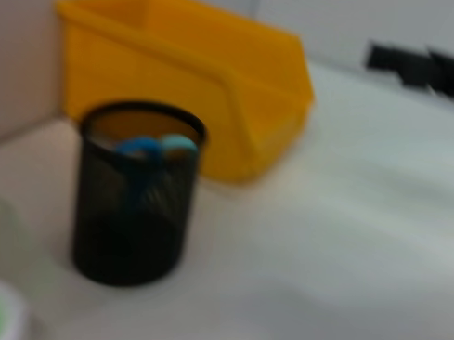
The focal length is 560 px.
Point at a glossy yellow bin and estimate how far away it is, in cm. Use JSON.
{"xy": [150, 43], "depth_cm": 46.1}
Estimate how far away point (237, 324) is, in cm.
36.8
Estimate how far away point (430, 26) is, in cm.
80.6
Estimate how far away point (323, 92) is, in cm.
72.9
